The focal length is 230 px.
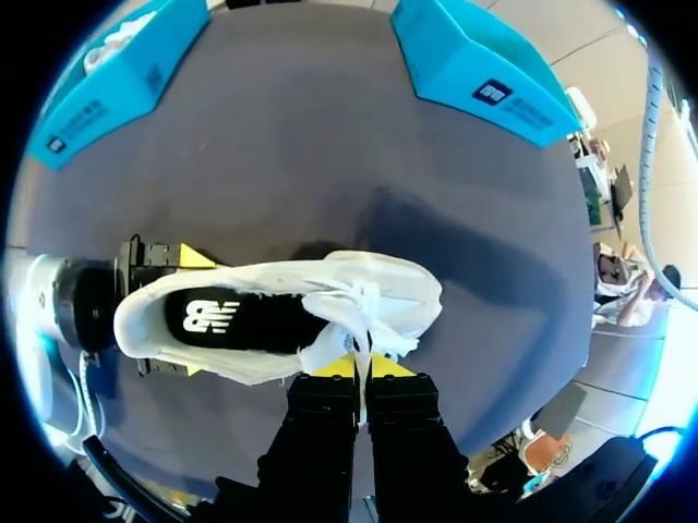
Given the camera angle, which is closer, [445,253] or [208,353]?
[208,353]

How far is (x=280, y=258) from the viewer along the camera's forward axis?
22.5cm

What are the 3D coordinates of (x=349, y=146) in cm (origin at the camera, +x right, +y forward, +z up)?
(-1.7, 24.7, 14.5)

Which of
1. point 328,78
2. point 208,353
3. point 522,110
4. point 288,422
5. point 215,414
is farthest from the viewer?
point 522,110

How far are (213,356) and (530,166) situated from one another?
586mm

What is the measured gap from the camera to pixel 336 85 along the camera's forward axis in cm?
24.1

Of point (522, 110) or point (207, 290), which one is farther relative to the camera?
point (522, 110)

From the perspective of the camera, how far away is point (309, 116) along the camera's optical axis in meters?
0.23

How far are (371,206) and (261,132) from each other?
0.16m

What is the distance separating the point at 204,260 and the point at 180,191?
10.8 centimetres

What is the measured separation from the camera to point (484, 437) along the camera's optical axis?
12.24 inches

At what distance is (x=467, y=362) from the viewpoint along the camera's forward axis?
0.29m

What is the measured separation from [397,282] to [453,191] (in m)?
0.18

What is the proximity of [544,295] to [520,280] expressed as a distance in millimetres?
103

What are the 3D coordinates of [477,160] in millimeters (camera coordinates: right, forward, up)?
(178, 303, 170)

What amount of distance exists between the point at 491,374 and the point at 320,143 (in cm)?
41.9

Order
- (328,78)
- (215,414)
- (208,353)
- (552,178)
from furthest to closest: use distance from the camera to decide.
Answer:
1. (552,178)
2. (328,78)
3. (215,414)
4. (208,353)

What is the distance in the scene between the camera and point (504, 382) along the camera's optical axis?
1.044 feet

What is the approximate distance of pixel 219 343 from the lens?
0.17 m

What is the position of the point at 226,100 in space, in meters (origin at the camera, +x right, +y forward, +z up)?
(-0.181, 0.200, 0.220)

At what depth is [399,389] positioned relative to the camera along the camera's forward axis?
0.265 feet

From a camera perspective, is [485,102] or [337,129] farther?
[485,102]

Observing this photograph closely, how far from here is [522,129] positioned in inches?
12.53
